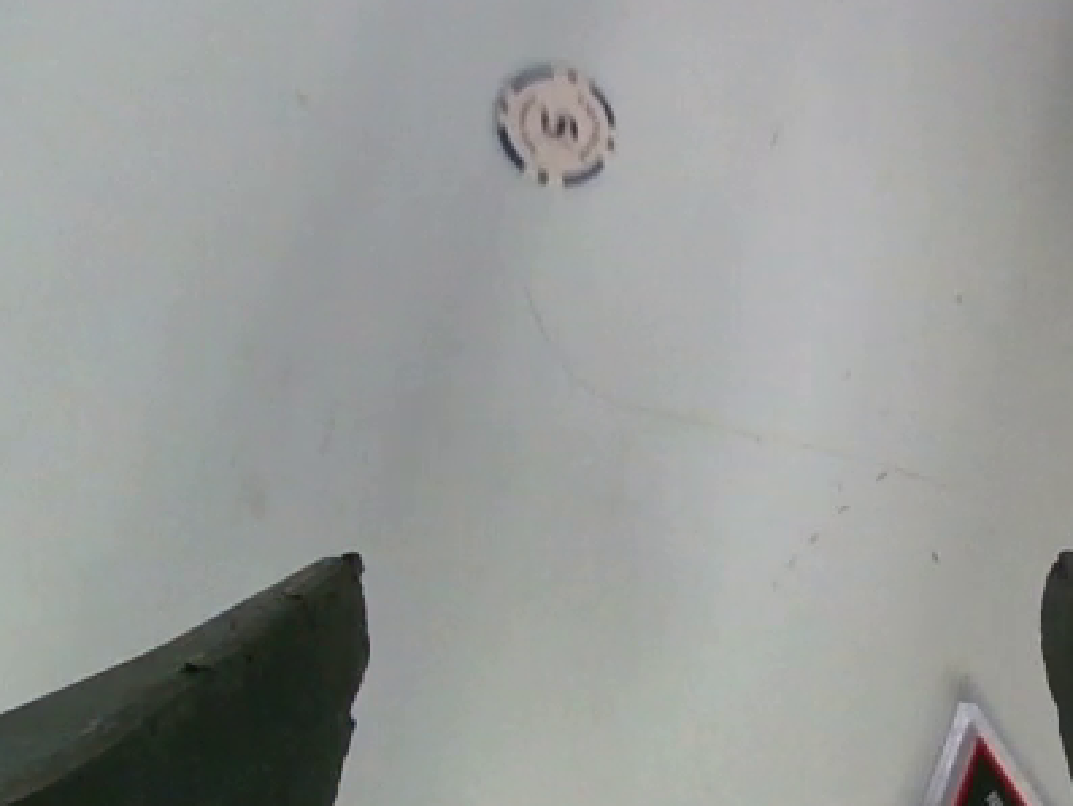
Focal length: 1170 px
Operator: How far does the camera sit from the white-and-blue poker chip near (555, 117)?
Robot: The white-and-blue poker chip near (555, 117) sits about 39.3 cm away.
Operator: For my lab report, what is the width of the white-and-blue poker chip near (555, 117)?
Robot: It measures about 3.9 cm.
